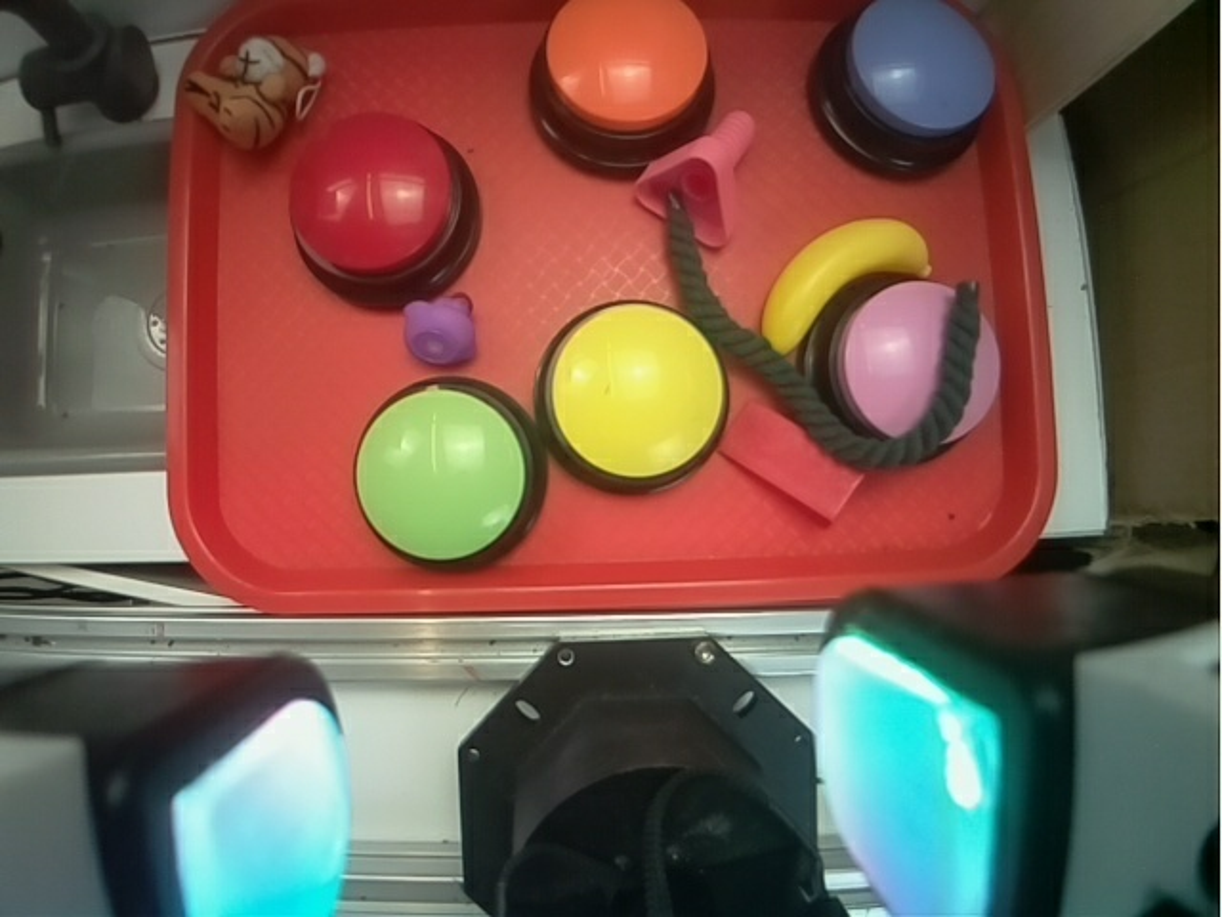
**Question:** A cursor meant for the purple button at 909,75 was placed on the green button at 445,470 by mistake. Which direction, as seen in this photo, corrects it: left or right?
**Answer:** right

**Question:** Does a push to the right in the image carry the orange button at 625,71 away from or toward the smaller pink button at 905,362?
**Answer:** toward

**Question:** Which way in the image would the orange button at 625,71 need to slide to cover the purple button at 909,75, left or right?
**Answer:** right

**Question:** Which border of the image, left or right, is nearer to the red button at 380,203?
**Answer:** left

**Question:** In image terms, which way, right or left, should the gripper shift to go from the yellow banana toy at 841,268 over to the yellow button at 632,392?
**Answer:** left

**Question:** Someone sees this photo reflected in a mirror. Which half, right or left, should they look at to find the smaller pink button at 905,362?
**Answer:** left

